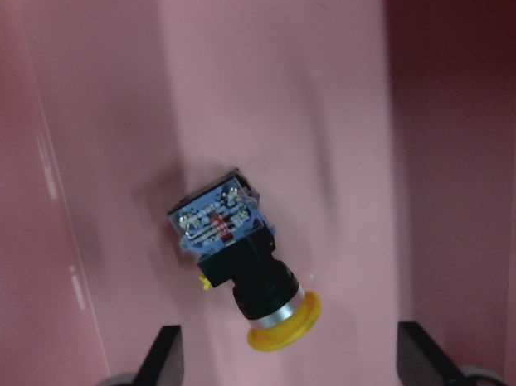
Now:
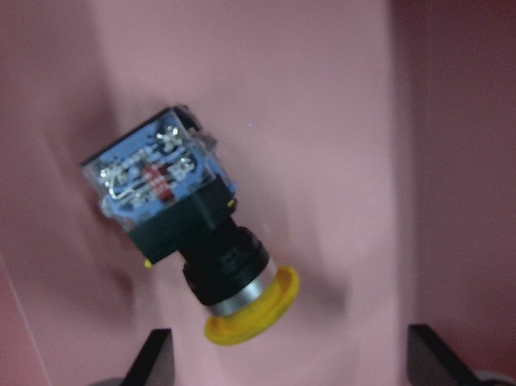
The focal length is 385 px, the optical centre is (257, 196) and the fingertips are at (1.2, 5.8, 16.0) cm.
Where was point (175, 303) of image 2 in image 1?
[219, 317]
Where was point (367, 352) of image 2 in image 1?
[374, 363]
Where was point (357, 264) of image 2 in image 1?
[366, 291]
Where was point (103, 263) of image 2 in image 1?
[164, 284]
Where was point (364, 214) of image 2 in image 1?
[371, 252]
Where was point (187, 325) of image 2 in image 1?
[229, 335]
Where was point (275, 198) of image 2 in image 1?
[302, 238]
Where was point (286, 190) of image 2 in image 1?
[311, 231]
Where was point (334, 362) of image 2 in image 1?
[347, 370]
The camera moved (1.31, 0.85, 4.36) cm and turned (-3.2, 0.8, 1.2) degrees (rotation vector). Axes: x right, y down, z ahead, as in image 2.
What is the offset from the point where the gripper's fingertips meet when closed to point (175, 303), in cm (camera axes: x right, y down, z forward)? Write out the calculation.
In image 1: (219, 317)
Lens distortion: small
Without the rotation = (219, 317) rotated by (3.2, -0.8, -1.2) degrees = (216, 295)
Disparity in x = 216 - 175 = 41 px
Pixels from centre = 216 - 257 = -41 px
Depth = (focal length · move right - pixels from centre · move ahead) / disparity = (385 · 1.31 - (-41) · 4.36) / 41 = (504.35 - (-178.76)) / 41 = 683.11 / 41 = 16.7 cm
Right of the camera = (x - centre x) · depth / focal length = (175 - 257) · 16.7 / 385 = -3.6 cm
Down from the camera = (y - centre y) · depth / focal length = (303 - 196) · 16.7 / 385 = 4.6 cm
From the fingertips = (right, down, depth) - fingertips = (-3.6, 4.6, 16.7) - (1.2, 5.8, 16.0) = (-4.8, -1.2, 0.7) cm
Would closing now pinch that exact spot? maybe
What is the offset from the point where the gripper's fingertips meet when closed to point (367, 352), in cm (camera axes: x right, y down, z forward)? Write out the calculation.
In image 1: (374, 363)
Lens distortion: small
Without the rotation = (374, 363) rotated by (3.2, -0.8, -1.2) degrees = (369, 335)
Disparity in y = 335 - 352 = -17 px
Pixels from centre = 335 - 196 = 139 px
Depth = (focal length · move down - pixels from centre · move ahead) / disparity = (385 · 0.85 - 139 · 4.36) / (-17) = (327.25 - 606.04) / (-17) = -278.79 / (-17) = 16.4 cm
Right of the camera = (x - centre x) · depth / focal length = (367 - 257) · 16.4 / 385 = 4.7 cm
Down from the camera = (y - centre y) · depth / focal length = (352 - 196) · 16.4 / 385 = 6.6 cm
From the fingertips = (right, down, depth) - fingertips = (4.7, 6.6, 16.4) - (1.2, 5.8, 16.0) = (3.5, 0.8, 0.4) cm
Would closing now pinch that exact spot? maybe
